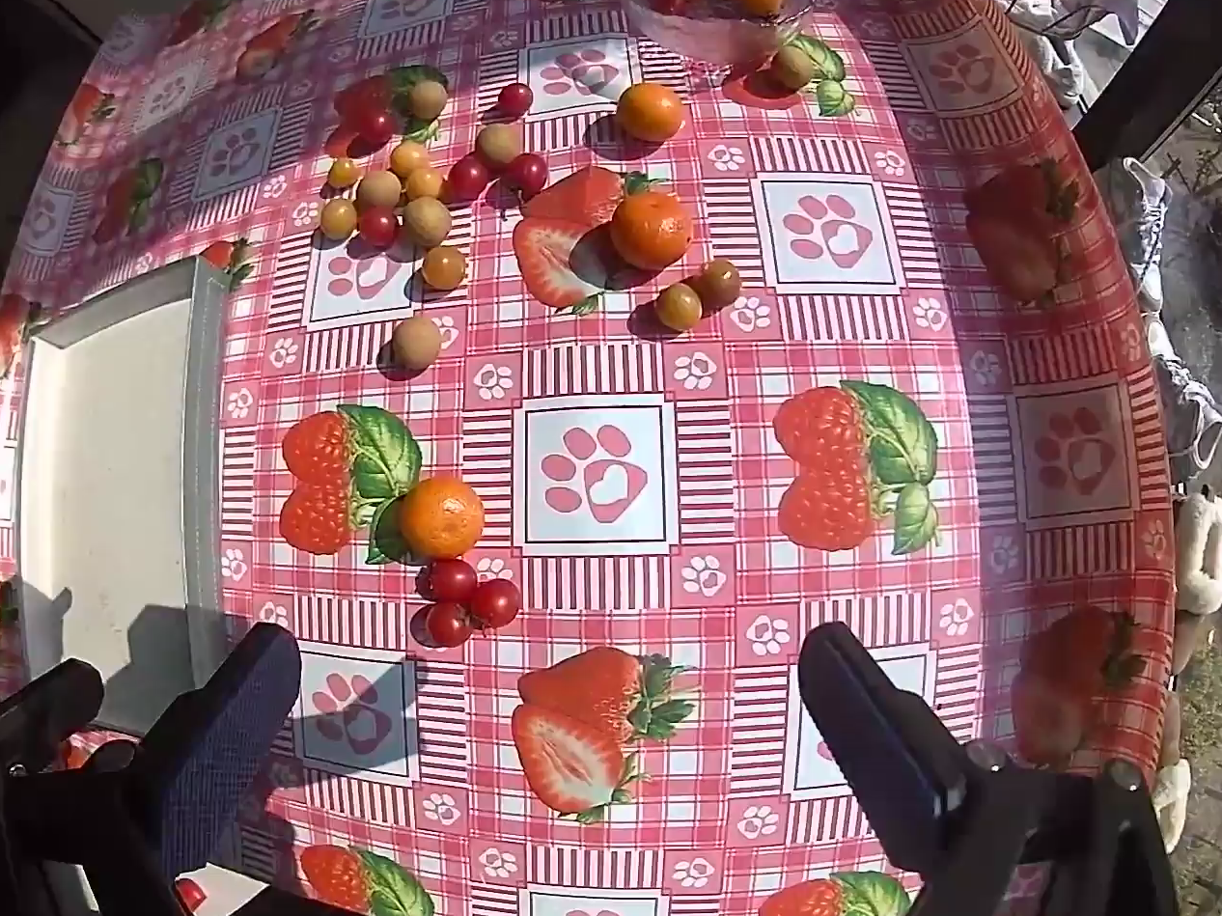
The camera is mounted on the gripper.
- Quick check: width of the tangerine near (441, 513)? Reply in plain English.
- It measures about 3.7 centimeters.
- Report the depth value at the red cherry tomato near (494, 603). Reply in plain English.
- Its depth is about 25.6 centimeters.
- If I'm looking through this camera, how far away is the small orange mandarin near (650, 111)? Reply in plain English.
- Depth: 26.9 centimeters.
